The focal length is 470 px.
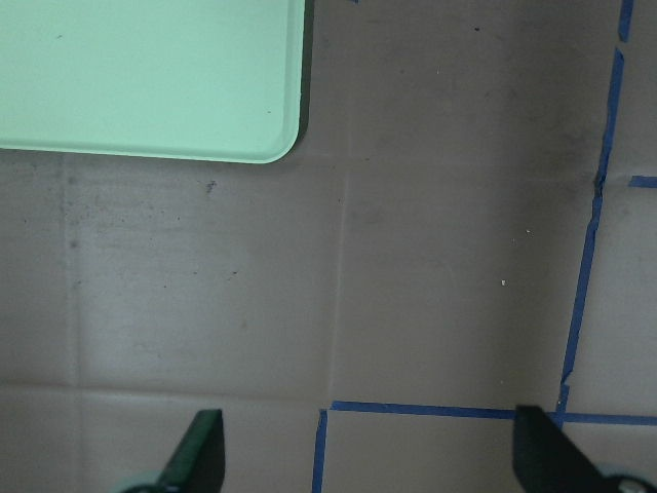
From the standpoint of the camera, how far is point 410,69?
16.31 inches

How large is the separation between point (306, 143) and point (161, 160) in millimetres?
130

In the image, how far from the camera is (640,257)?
0.448 meters

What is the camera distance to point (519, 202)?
437mm

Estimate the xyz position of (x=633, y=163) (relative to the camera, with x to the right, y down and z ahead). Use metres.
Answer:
(0.274, -0.073, 0.432)

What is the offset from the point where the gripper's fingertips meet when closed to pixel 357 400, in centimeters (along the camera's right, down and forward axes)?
(1.2, 9.5, 31.1)

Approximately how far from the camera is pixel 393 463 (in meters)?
0.484

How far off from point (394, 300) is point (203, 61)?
0.902ft

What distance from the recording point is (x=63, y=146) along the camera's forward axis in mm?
418

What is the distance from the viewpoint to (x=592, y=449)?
486mm

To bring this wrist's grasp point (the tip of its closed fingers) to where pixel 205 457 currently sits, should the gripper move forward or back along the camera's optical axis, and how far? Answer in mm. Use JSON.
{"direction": "back", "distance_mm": 34}

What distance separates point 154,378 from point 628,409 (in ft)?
1.559

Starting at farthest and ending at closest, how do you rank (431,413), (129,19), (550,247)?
(431,413) → (550,247) → (129,19)

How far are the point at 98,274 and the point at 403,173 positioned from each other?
299 mm

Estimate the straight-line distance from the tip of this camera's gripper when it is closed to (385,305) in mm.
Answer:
296

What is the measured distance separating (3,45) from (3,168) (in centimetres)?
10.5

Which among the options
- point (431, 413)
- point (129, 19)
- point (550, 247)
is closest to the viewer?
point (129, 19)

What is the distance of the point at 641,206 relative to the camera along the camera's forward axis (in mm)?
440

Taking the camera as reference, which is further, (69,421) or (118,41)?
(69,421)

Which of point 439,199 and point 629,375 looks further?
point 629,375

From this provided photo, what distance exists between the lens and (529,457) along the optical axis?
0.134m

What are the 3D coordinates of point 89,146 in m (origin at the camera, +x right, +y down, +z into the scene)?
(-0.217, -0.086, 0.419)

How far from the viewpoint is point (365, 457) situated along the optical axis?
482mm

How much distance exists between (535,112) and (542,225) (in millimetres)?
103

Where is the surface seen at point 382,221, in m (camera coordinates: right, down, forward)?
(0.044, -0.020, 0.438)

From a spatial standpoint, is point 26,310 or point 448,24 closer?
point 448,24

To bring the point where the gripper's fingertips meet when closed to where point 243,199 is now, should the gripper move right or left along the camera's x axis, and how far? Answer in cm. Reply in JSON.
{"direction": "left", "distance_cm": 9.4}
